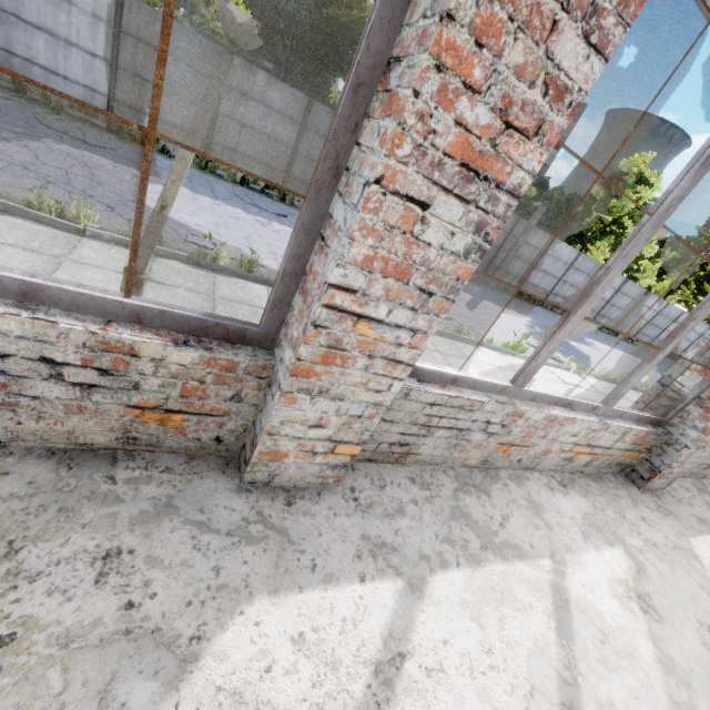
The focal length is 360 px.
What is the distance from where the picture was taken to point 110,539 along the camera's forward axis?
1482 millimetres

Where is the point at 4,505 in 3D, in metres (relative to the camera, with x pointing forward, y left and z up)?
(1.42, 1.40, -0.60)

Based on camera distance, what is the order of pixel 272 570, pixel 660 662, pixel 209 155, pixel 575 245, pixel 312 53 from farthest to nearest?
1. pixel 575 245
2. pixel 312 53
3. pixel 209 155
4. pixel 660 662
5. pixel 272 570

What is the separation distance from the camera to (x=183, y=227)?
7.75 metres

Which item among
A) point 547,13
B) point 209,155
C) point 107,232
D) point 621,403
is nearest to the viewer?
point 547,13

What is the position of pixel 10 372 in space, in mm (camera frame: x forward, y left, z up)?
(1417, 1375, -69)

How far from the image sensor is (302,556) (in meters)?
1.77

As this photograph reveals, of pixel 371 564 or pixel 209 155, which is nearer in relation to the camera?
pixel 371 564

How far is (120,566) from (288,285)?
1.35 m

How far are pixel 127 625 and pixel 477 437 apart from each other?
2.32 meters

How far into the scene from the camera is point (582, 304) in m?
2.36

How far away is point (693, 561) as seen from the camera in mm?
3312

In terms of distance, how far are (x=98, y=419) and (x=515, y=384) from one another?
263 cm

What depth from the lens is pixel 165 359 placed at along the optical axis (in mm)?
1583

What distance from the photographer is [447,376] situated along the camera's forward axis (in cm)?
239

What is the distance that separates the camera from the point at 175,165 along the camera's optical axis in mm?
2621

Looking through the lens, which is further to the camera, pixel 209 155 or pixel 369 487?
pixel 209 155

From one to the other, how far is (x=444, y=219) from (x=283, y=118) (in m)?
15.0

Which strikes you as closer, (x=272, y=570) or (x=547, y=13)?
(x=547, y=13)

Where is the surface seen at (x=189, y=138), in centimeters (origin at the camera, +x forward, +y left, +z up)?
(254, 119, 155)

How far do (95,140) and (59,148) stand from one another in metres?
2.23

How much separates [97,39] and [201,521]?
1553 centimetres

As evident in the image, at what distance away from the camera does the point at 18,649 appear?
1.14m
